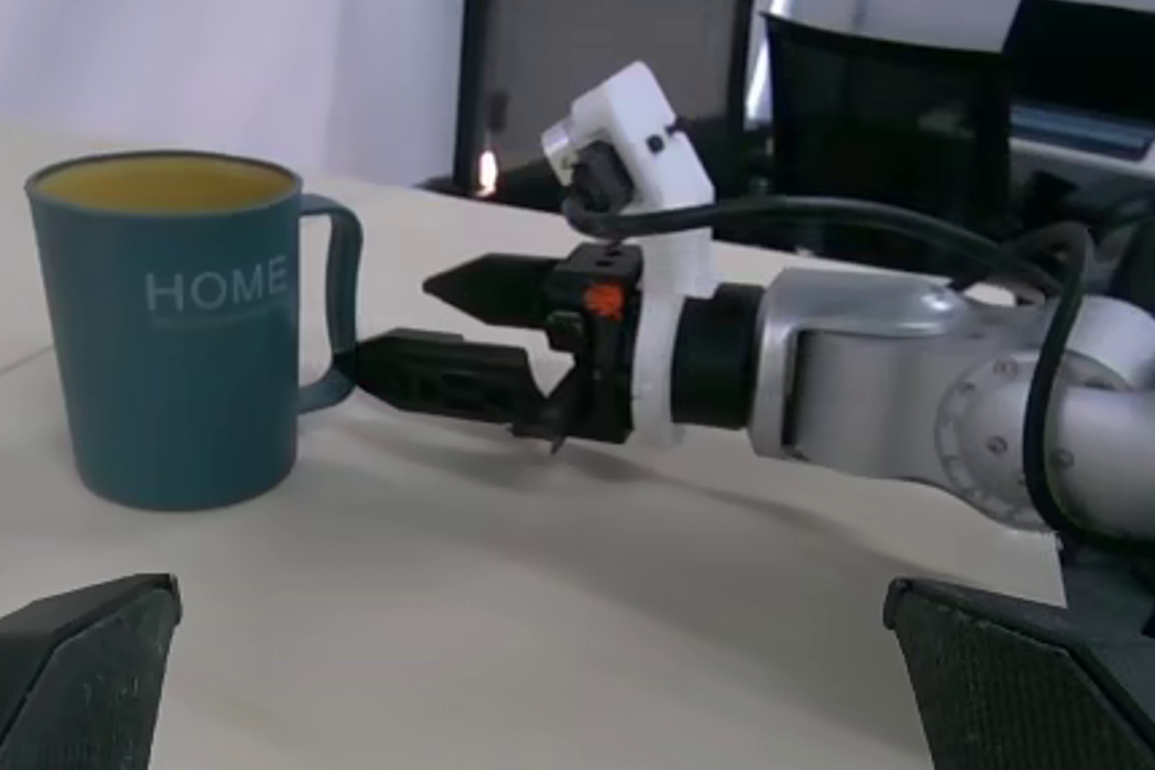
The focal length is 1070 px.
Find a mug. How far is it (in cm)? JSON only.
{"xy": [168, 249], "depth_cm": 29.7}
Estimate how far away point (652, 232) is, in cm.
30.3
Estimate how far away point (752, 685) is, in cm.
28.2
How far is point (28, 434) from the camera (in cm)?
38.8
